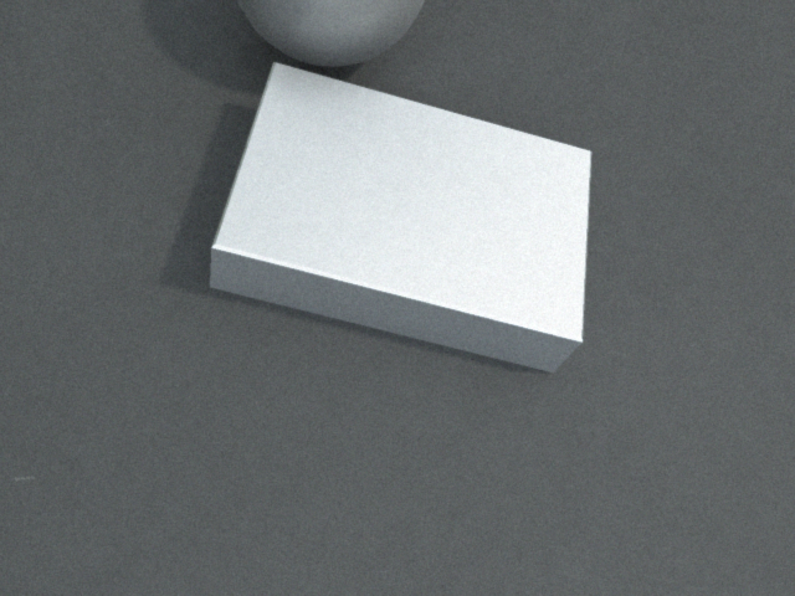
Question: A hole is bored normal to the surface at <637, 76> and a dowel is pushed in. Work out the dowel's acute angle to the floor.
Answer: 90 deg

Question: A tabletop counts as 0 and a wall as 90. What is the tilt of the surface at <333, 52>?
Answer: 74 deg

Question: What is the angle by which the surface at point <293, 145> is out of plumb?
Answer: 90 deg

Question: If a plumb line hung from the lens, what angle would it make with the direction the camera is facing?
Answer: 32 deg

